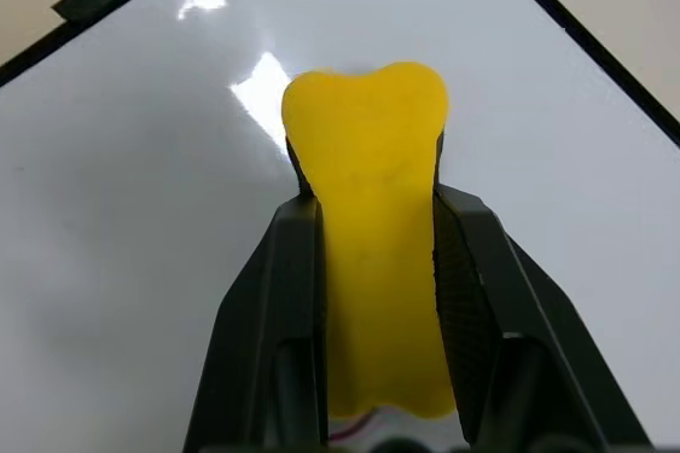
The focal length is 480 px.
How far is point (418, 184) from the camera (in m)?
0.095
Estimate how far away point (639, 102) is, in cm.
12.0
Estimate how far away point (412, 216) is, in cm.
9.2
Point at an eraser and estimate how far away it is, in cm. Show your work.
Location: (370, 237)
Opposite edges: (364, 73), (371, 408)
Apparent size = sqrt((371 - 364)^2 + (408 - 73)^2) = 335 px
True size: about 6.5 cm
Distance = focal length * true size / apparent size = 480 * 6.5 / 335 = 9.3 cm
